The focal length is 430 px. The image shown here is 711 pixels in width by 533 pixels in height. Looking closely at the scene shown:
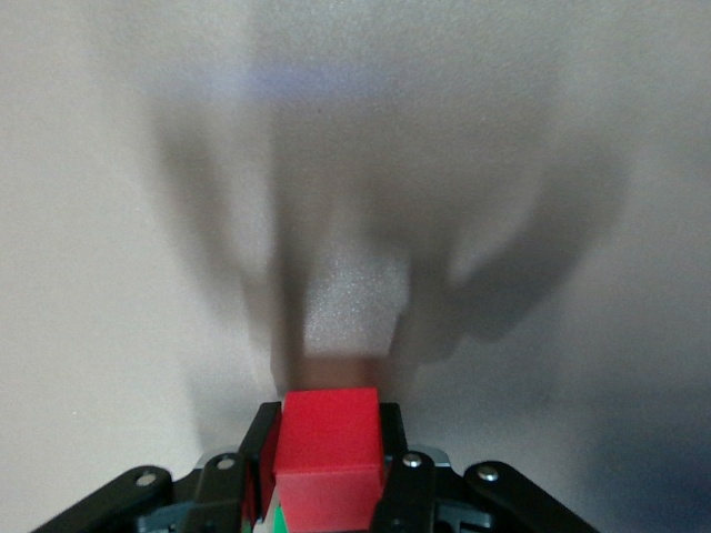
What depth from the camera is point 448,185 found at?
0.119 m

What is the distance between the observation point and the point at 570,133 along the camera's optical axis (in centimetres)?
11.1

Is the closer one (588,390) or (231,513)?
(231,513)

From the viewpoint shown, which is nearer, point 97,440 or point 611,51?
point 611,51

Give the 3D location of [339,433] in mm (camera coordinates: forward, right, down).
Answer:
(137, -6, 53)

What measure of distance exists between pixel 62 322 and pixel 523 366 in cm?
16.1

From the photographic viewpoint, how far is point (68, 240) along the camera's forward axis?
133 millimetres

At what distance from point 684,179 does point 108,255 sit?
0.558 feet

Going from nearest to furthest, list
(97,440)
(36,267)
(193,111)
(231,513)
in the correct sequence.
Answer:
(231,513) < (193,111) < (36,267) < (97,440)

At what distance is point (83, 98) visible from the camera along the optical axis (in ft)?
0.369

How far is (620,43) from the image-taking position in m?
0.101

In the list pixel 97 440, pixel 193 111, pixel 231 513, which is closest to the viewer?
pixel 231 513

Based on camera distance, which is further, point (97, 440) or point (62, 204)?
point (97, 440)

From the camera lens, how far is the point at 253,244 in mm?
131

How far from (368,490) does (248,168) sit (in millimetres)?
102

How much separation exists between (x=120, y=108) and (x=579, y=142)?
12.2cm

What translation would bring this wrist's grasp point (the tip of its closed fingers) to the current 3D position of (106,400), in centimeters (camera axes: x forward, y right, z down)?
(0.0, -8.6, -0.9)

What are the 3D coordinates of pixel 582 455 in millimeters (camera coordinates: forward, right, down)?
(168, 88, 74)

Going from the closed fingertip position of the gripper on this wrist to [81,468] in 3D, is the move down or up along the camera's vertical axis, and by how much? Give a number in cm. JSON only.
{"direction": "down", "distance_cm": 2.6}

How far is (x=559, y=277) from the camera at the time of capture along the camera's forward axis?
131 mm

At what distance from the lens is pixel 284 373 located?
154mm

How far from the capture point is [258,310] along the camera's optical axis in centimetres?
14.2

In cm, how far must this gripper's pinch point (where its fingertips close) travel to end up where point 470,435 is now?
5.4

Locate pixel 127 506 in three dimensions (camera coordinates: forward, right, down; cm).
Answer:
(9.7, -5.3, 5.5)

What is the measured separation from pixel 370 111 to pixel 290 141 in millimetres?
23

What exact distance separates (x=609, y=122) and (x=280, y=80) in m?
0.085

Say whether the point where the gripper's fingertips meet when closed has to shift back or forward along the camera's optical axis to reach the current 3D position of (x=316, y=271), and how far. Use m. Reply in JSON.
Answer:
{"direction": "back", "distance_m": 0.030}
